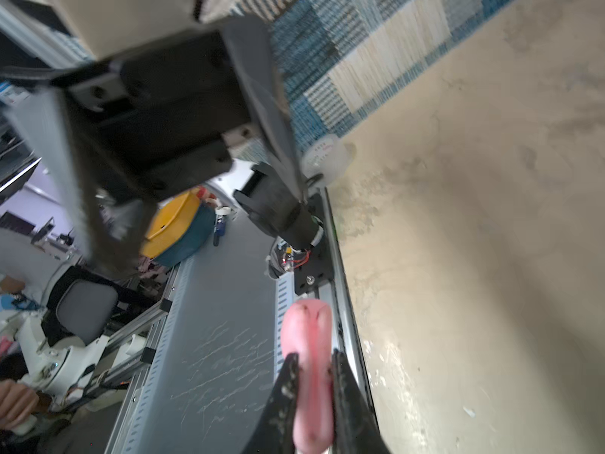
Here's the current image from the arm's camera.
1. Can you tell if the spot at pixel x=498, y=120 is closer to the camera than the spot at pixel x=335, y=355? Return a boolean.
False
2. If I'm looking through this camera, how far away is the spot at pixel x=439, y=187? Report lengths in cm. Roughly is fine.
Roughly 34 centimetres
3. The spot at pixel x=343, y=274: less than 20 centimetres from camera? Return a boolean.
False
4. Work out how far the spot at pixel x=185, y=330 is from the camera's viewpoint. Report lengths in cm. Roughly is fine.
Roughly 58 centimetres
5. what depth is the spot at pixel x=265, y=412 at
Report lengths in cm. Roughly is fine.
Roughly 7 centimetres
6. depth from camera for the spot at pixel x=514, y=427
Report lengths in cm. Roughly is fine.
Roughly 18 centimetres
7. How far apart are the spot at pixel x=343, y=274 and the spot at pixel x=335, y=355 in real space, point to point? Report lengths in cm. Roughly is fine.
Roughly 29 centimetres
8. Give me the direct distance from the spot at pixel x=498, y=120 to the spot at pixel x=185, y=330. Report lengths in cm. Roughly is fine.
Roughly 67 centimetres
